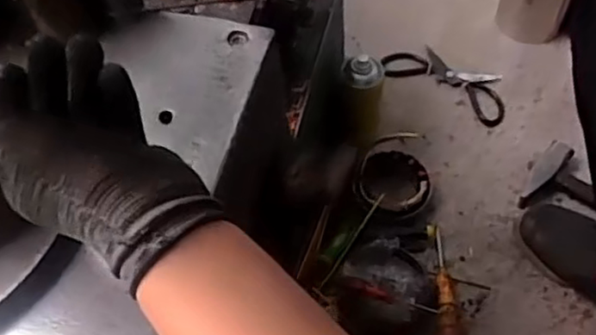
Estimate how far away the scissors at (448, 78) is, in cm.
112.4
